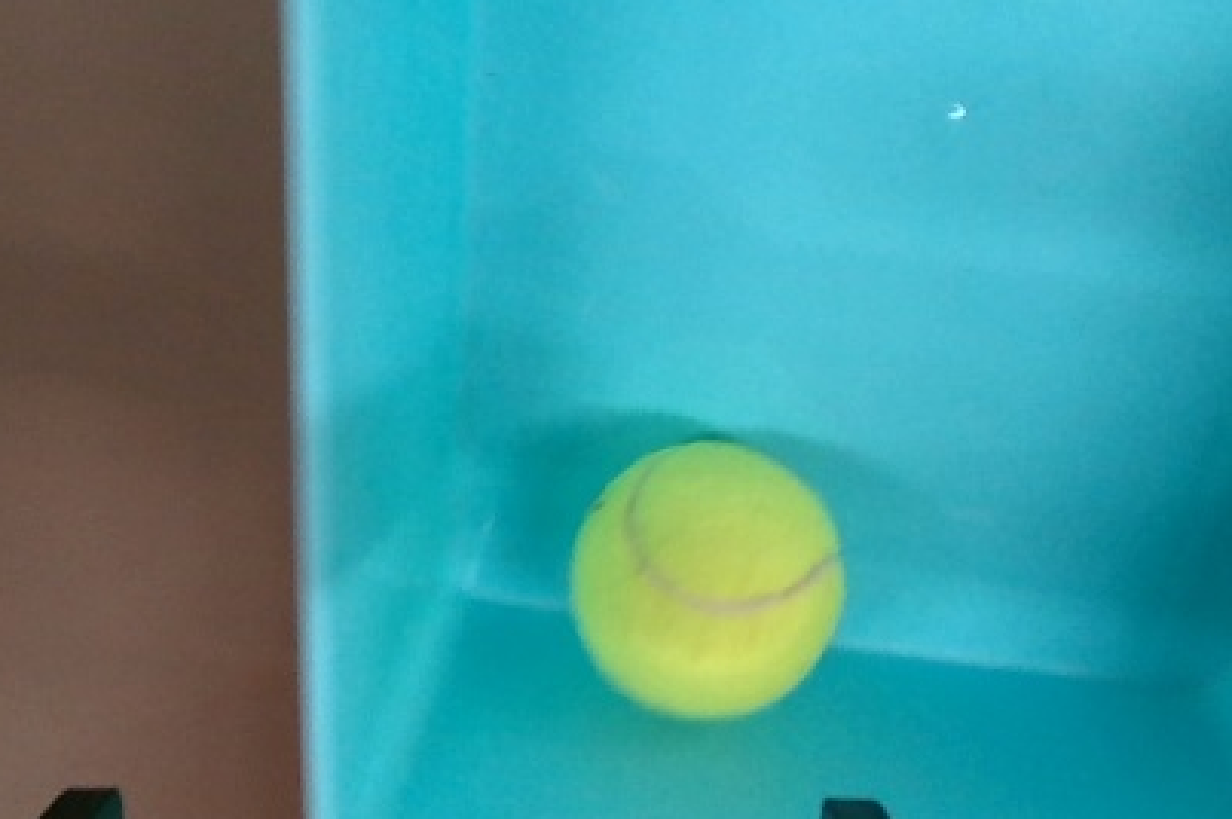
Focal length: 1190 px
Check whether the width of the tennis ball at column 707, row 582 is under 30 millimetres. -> No.
